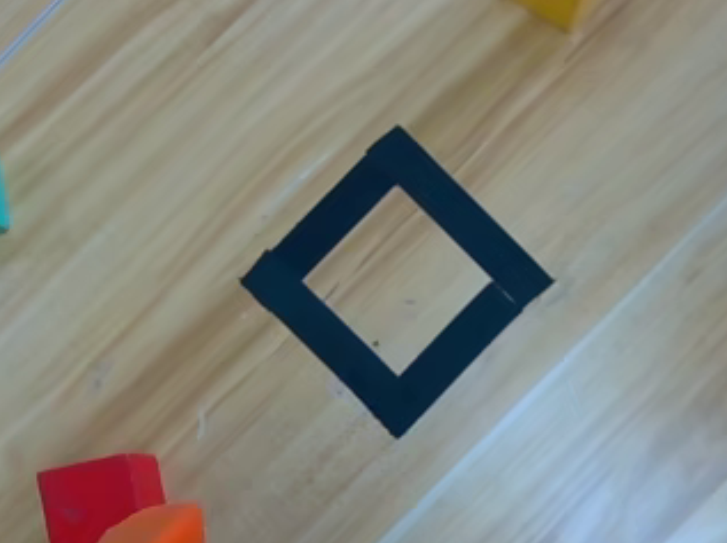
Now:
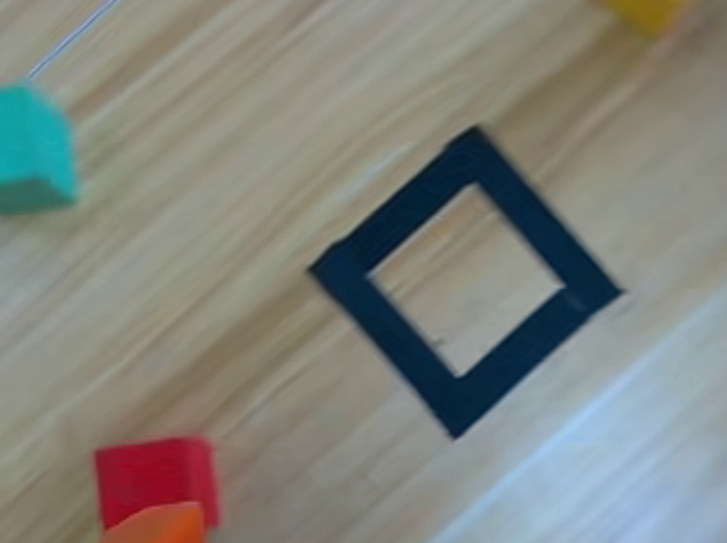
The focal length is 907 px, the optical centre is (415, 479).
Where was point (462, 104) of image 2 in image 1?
[381, 108]
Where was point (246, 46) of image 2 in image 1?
[165, 65]
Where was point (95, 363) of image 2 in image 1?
[37, 387]
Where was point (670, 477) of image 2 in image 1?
[612, 460]
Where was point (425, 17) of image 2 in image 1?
[339, 25]
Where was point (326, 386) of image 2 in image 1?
[267, 394]
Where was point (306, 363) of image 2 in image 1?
[245, 372]
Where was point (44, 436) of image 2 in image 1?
out of view
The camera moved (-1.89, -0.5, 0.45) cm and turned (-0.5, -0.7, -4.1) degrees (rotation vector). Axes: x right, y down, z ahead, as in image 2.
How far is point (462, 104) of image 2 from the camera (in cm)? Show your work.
Same point in image 1: (381, 108)
Lens distortion: small
Corrected for the turn = (381, 108) rotated by (0.5, 0.7, 4.1) degrees = (419, 98)
Parallax in x = 419 - 462 = -43 px
Pixels from centre = 419 - 415 = 4 px
Depth = (focal length · move right - pixels from centre · move ahead) / parallax = (907 · (-1.89) - 4 · 0.45) / (-43) = (-1714.23 - 1.8) / (-43) = -1716.03 / (-43) = 39.9 cm
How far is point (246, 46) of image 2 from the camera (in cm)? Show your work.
Same point in image 1: (165, 65)
Lens distortion: small
Corrected for the turn = (165, 65) rotated by (0.5, 0.7, 4.1) degrees = (206, 40)
Parallax in x = 206 - 246 = -40 px
Pixels from centre = 206 - 415 = -209 px
Depth = (focal length · move right - pixels from centre · move ahead) / parallax = (907 · (-1.89) - (-209) · 0.45) / (-40) = (-1714.23 - (-94.05)) / (-40) = -1620.18 / (-40) = 40.5 cm
